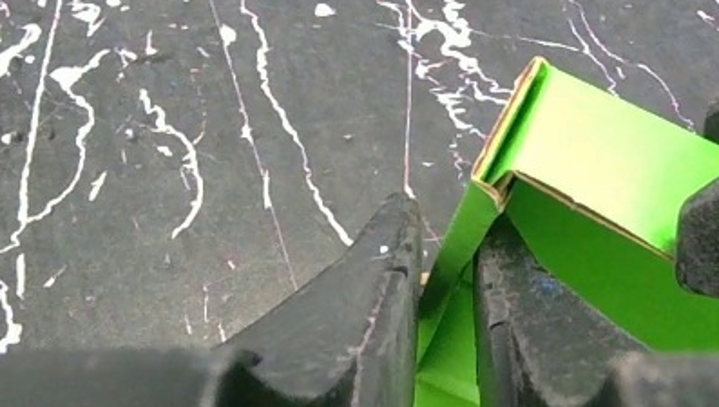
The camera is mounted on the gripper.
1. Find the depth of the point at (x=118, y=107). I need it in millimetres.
Around 192 mm
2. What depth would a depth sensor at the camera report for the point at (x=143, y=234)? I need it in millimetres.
Around 178 mm
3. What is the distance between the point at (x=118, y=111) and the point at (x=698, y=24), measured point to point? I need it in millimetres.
Around 168 mm
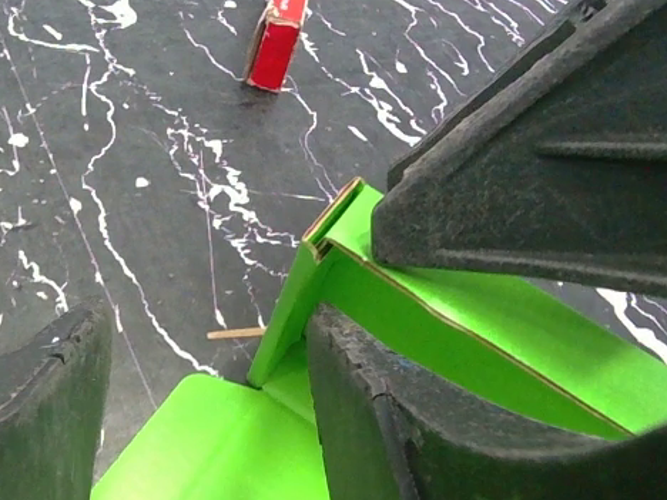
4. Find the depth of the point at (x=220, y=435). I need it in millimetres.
Around 180 mm
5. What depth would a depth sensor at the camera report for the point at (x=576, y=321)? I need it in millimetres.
Around 143 mm
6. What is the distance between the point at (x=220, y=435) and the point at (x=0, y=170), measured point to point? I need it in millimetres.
Around 120 mm
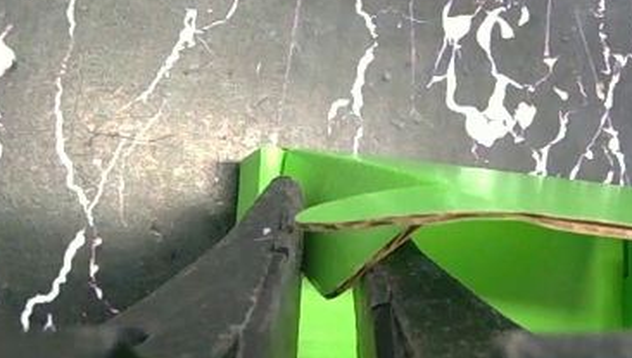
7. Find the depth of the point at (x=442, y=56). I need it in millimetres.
Around 215 mm
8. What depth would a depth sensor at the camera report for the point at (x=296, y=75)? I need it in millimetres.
Around 200 mm
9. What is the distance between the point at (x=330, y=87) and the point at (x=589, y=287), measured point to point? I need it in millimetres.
Around 92 mm
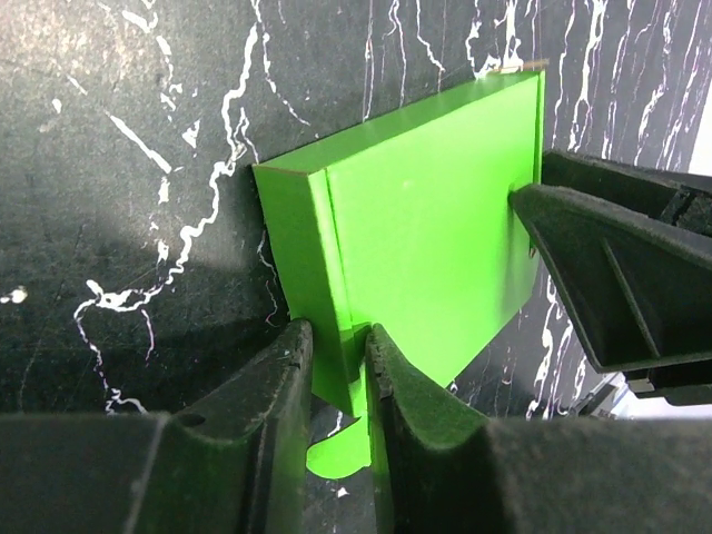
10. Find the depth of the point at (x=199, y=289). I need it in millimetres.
Around 127 mm
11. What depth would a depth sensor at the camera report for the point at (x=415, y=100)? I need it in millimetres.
Around 176 mm
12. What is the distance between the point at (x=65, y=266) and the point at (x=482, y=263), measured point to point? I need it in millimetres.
Around 143 mm
